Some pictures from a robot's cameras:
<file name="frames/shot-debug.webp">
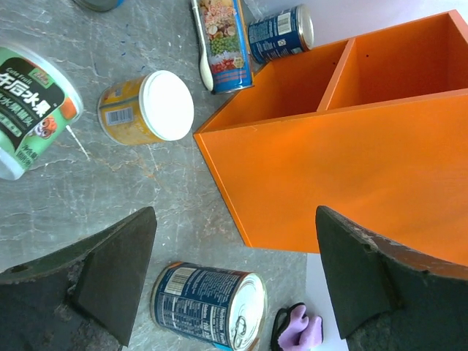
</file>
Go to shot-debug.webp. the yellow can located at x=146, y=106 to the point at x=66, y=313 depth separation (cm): 17.8
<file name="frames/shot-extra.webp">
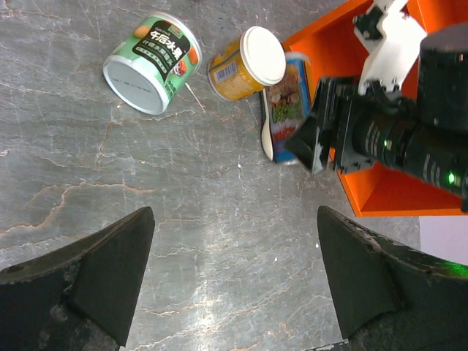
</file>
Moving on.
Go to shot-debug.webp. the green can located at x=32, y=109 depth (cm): 17.8
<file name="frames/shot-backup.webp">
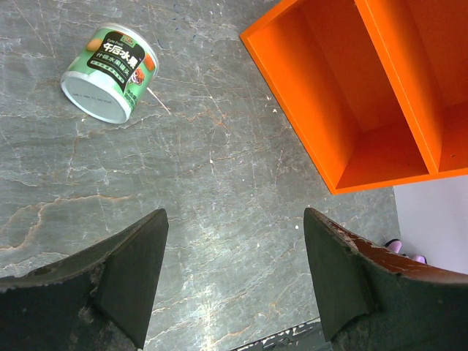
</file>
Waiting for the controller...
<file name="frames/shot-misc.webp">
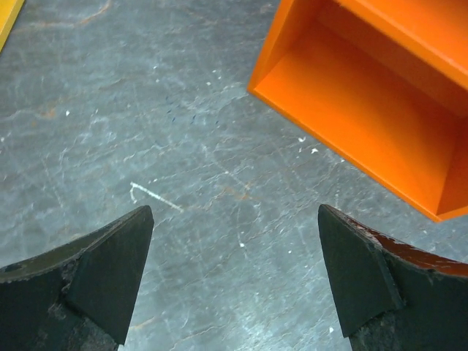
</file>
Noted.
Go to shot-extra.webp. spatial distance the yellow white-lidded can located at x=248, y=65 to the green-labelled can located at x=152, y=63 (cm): 11.0
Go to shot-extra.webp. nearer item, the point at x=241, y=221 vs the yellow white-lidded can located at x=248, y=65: yellow white-lidded can located at x=248, y=65
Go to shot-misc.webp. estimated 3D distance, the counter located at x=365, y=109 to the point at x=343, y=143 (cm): 8.6
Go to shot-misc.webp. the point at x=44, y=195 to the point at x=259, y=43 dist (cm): 39.1
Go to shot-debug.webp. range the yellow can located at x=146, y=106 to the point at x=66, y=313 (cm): 20.6
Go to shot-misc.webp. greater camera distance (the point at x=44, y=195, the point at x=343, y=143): point at x=343, y=143
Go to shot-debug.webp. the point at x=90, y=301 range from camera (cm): 8.4
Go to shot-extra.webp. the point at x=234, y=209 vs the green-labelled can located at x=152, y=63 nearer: green-labelled can located at x=152, y=63
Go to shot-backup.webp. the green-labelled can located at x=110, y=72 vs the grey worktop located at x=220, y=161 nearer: green-labelled can
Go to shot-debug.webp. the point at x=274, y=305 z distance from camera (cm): 62.5
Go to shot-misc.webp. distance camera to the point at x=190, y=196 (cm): 34.4
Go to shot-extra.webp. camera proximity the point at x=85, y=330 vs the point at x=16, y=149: point at x=85, y=330
